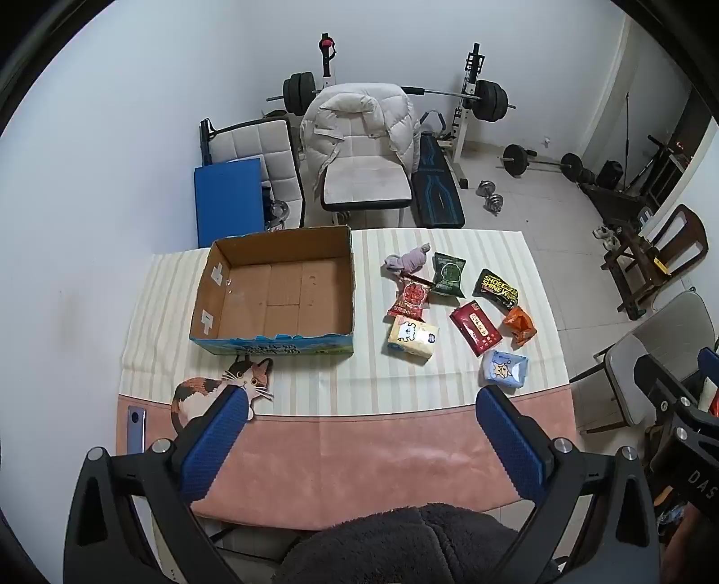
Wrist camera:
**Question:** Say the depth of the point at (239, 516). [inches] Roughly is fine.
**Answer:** Estimated at 15 inches.

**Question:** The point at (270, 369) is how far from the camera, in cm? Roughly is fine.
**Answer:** The camera is 53 centimetres from the point at (270, 369).

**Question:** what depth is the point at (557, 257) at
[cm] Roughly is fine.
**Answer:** Looks like 151 centimetres.

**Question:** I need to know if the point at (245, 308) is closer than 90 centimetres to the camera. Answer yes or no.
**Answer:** Yes

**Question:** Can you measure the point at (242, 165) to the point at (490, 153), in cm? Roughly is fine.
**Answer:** Looks like 215 centimetres.

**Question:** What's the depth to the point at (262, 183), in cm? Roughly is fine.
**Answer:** Somewhere near 108 centimetres.

